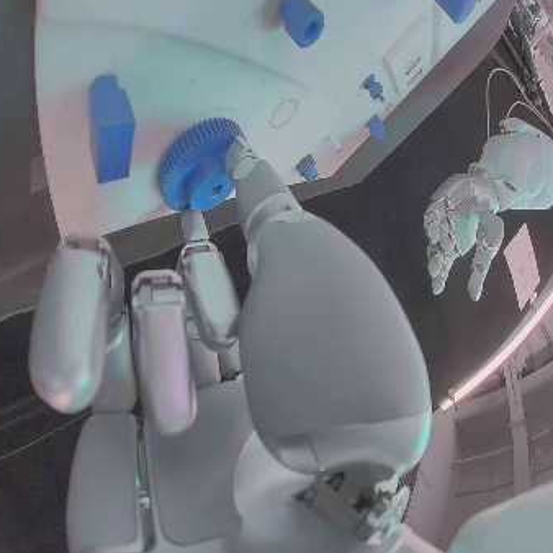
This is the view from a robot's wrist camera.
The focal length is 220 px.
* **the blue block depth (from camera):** 6 cm
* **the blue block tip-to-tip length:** 3 cm
